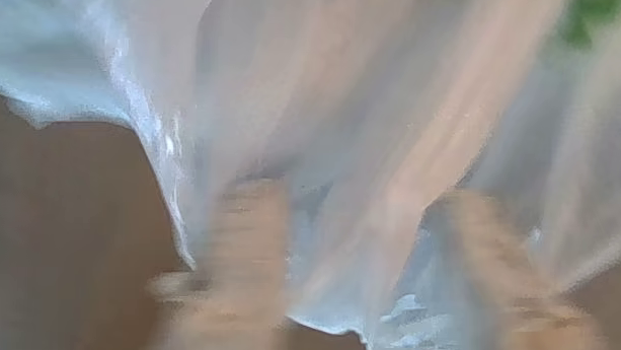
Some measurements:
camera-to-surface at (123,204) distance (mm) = 495
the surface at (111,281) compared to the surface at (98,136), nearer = surface at (98,136)
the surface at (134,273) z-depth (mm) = 534
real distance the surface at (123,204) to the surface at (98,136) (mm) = 60
